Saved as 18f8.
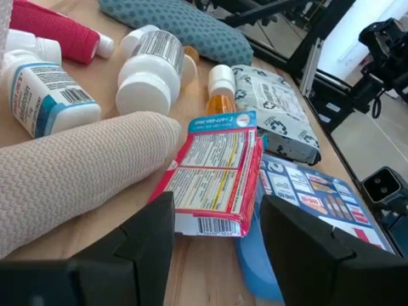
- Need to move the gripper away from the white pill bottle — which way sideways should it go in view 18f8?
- Right.
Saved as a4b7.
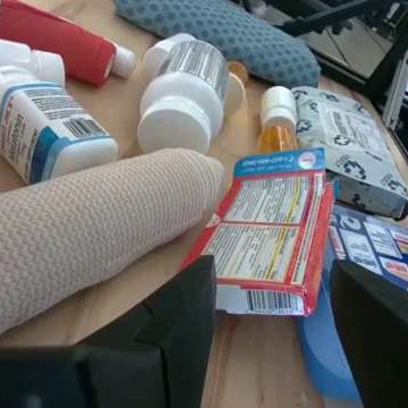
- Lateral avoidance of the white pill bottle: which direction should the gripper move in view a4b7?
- Right.
